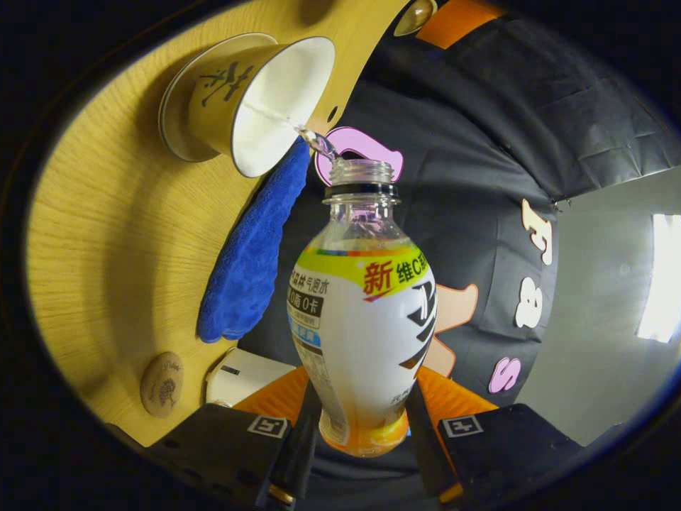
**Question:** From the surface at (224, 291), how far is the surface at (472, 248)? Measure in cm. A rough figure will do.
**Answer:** approximately 83cm

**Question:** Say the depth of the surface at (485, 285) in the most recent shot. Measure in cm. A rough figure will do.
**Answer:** approximately 76cm

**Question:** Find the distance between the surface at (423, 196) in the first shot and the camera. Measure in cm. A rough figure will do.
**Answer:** approximately 77cm

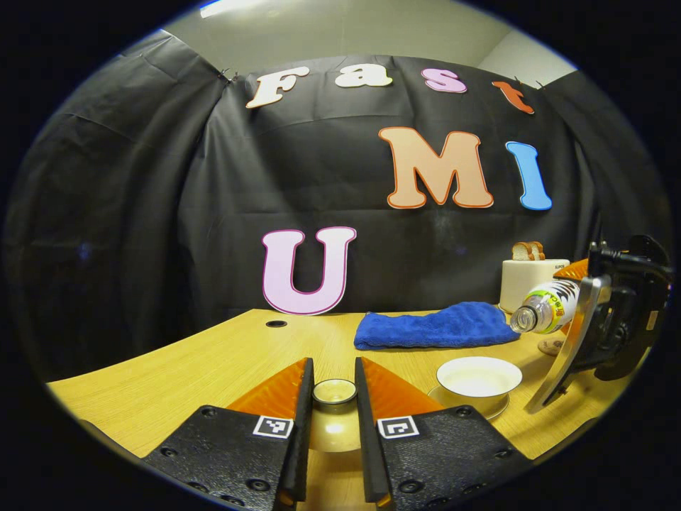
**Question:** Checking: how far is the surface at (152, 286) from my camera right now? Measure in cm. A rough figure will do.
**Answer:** approximately 48cm

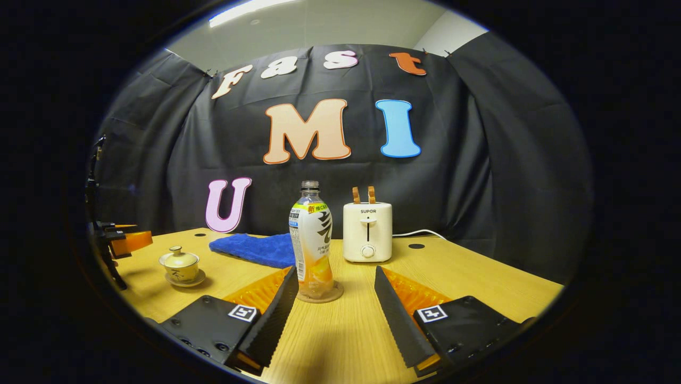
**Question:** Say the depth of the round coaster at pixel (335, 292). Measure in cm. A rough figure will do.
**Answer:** approximately 28cm

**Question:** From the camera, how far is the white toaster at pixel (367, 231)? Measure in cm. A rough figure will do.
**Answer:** approximately 45cm

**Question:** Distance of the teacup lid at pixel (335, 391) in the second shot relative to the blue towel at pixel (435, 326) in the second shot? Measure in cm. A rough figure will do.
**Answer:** approximately 38cm

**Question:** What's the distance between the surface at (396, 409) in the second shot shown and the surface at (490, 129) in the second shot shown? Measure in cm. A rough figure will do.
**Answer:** approximately 102cm

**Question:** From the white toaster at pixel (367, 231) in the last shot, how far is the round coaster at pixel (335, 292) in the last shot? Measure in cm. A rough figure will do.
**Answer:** approximately 21cm

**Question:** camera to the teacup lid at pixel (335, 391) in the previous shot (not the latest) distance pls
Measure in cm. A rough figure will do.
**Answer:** approximately 11cm

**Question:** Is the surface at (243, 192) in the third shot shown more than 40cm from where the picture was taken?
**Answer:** yes

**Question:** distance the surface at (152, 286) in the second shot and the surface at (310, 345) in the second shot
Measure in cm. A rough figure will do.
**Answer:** approximately 49cm

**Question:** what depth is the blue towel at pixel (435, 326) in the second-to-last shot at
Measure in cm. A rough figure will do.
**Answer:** approximately 42cm

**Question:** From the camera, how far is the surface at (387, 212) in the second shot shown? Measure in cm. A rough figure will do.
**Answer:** approximately 71cm

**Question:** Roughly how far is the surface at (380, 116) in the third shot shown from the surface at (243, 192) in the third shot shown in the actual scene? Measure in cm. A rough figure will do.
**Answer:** approximately 78cm

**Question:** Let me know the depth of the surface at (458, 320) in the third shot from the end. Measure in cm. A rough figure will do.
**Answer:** approximately 72cm

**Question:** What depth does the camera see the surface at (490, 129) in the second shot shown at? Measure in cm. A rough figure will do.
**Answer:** approximately 62cm

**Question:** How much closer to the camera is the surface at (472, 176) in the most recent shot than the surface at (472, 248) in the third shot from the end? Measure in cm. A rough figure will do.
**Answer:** 13cm

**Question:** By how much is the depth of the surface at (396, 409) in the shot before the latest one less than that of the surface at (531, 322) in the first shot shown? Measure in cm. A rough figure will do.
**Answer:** 78cm

